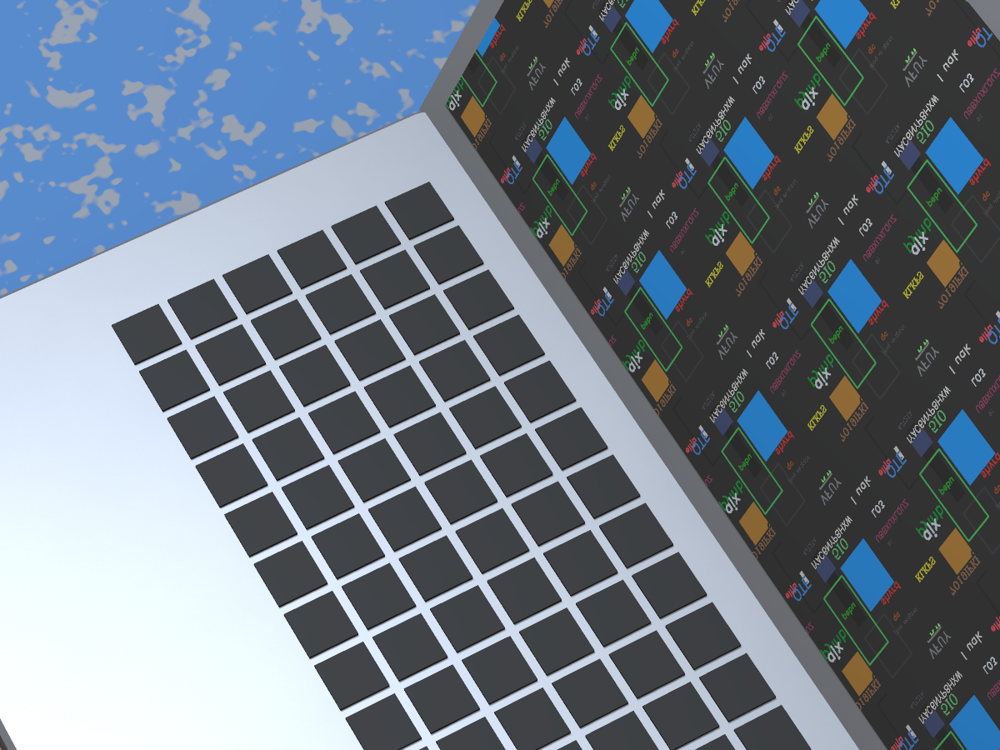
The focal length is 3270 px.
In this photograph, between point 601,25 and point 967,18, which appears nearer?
point 967,18

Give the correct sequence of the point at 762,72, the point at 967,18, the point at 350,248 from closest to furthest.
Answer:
the point at 967,18 < the point at 762,72 < the point at 350,248

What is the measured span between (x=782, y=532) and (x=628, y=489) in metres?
0.054

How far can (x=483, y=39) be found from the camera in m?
1.019

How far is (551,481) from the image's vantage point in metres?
0.976

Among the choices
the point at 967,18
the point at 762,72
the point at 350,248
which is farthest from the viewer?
the point at 350,248

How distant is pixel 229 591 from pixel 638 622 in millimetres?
120

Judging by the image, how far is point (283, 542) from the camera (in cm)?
96.4

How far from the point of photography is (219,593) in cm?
95.5

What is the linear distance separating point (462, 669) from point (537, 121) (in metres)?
0.175

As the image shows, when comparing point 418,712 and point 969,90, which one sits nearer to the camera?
point 969,90

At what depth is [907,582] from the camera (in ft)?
2.978

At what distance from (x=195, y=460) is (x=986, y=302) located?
0.816 feet

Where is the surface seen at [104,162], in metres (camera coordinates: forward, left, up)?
(1.053, 0.127, 0.068)

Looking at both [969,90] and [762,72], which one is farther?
[762,72]

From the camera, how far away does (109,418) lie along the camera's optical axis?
0.986 meters

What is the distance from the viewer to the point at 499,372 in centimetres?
99.5

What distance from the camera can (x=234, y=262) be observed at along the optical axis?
3.334 ft

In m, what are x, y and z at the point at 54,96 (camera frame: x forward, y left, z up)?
(1.066, 0.145, 0.091)

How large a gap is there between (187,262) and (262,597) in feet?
0.395

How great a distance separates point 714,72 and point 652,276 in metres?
0.068

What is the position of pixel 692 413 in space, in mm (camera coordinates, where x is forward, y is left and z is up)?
(967, -57, -11)

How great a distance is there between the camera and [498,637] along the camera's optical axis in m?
0.949
